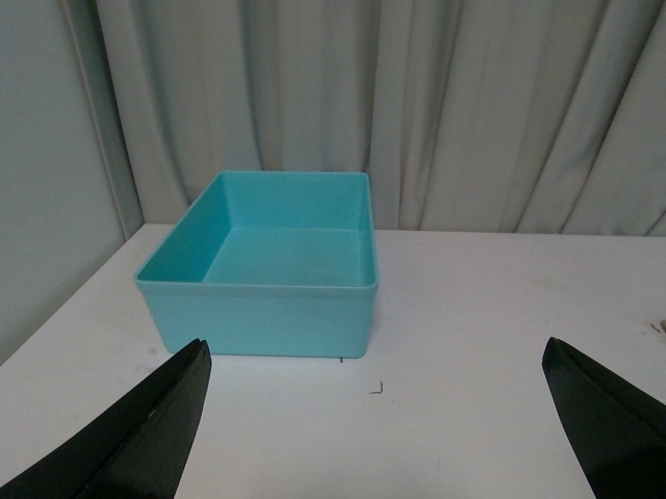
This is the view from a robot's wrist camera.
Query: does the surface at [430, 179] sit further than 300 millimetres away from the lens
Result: yep
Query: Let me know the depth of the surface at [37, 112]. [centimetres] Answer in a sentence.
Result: The distance between the lens and the surface at [37, 112] is 48.0 centimetres.
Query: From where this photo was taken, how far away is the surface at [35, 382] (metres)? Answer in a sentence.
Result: Seen from the camera, the surface at [35, 382] lies at a depth of 0.421 metres.
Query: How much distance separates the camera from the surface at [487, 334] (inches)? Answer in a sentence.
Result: Relative to the camera, the surface at [487, 334] sits at a depth of 19.2 inches.
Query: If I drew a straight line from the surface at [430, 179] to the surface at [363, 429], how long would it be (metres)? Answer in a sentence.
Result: The distance of the surface at [430, 179] from the surface at [363, 429] is about 0.392 metres.
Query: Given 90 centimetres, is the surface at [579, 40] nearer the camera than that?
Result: yep
